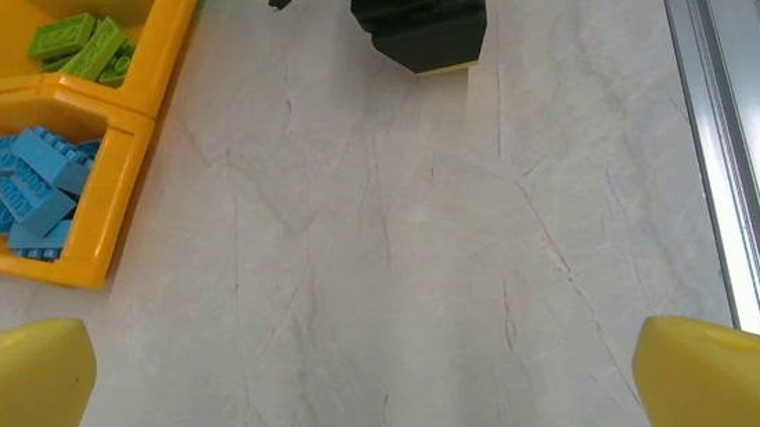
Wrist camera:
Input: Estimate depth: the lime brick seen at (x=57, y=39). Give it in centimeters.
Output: approx. 46.9 centimeters
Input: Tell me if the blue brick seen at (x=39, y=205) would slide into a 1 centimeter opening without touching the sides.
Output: no
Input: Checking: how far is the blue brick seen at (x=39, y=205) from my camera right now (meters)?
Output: approx. 0.355 meters
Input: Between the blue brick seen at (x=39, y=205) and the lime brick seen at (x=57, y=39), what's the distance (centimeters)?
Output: approx. 18.2 centimeters
